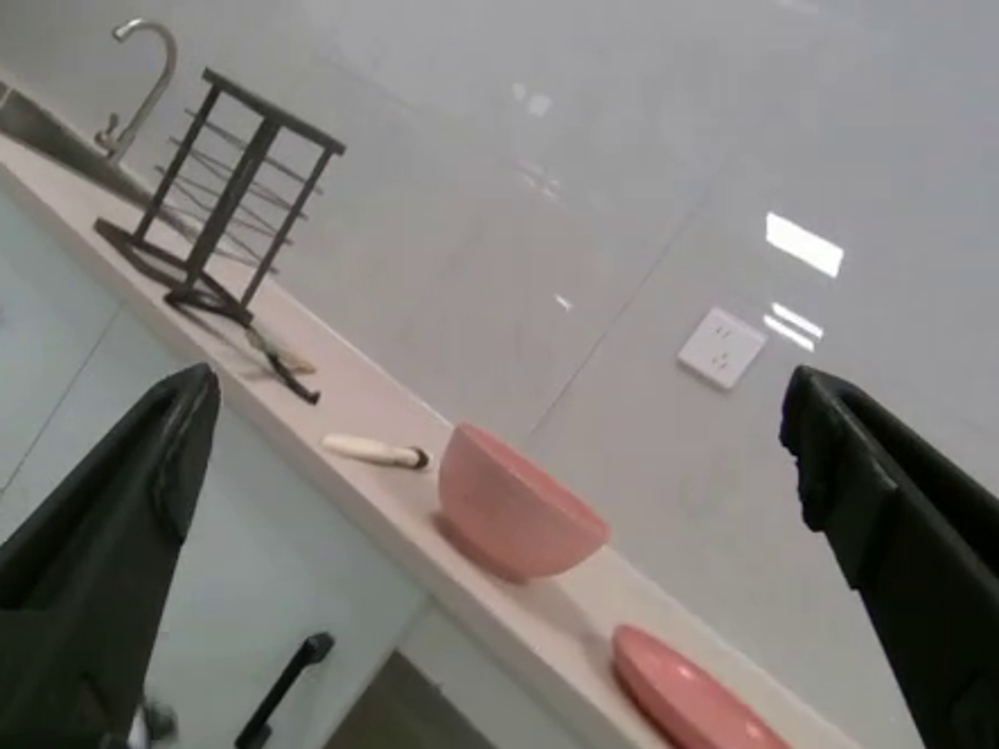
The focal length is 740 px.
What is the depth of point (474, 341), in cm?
117.7
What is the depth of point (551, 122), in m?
1.19
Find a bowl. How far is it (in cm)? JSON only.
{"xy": [519, 526], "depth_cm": 50.7}
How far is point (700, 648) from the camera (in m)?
0.82
